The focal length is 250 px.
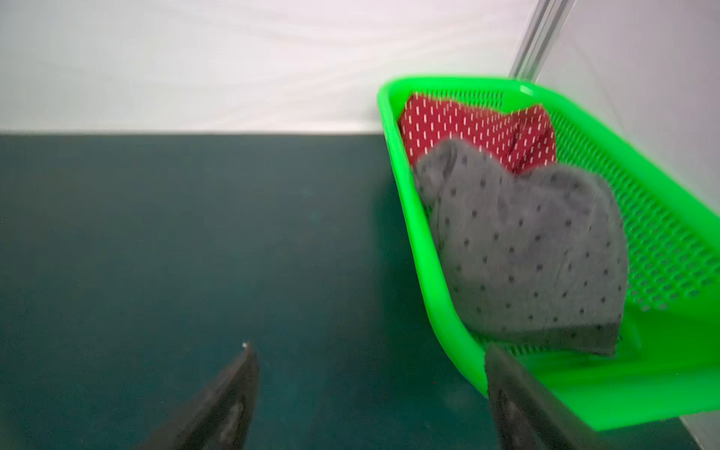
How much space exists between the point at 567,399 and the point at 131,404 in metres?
0.297

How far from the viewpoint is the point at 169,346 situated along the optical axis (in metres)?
0.215

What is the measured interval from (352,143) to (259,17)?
203 millimetres

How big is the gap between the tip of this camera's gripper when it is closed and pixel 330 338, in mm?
146

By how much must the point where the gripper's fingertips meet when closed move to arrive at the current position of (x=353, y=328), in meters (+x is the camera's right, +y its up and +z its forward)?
(-0.009, -0.043, 0.141)

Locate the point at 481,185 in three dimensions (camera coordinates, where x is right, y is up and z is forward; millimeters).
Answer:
(96, 28, 204)

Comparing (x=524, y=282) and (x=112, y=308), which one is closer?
(x=524, y=282)

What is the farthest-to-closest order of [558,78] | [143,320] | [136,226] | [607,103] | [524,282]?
1. [558,78]
2. [607,103]
3. [136,226]
4. [143,320]
5. [524,282]

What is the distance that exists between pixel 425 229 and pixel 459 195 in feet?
0.128

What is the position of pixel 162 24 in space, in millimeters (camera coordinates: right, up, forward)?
(-273, 251, 343)

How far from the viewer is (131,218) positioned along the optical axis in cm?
29.4

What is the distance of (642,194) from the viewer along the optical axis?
25.0 cm

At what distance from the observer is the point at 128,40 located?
0.352m

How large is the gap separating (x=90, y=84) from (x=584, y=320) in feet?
2.223

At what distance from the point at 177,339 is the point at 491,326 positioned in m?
0.266

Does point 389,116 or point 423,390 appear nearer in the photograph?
point 423,390

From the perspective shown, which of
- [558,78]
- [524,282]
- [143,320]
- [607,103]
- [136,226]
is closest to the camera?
[524,282]

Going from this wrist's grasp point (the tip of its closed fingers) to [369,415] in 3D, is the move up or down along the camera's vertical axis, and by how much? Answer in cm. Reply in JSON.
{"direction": "down", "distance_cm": 9.0}

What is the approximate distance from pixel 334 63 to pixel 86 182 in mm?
366

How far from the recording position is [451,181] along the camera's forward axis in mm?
203

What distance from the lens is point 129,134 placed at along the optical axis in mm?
394

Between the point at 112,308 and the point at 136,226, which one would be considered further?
the point at 136,226

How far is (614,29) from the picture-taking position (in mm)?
312

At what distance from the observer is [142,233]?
11.13 inches

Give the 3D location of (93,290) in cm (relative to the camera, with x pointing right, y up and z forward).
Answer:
(-25.5, -6.0, 23.9)

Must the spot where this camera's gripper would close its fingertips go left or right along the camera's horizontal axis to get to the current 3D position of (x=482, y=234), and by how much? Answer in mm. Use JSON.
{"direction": "right", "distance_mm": 94}

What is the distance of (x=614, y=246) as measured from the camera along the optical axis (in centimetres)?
20.3
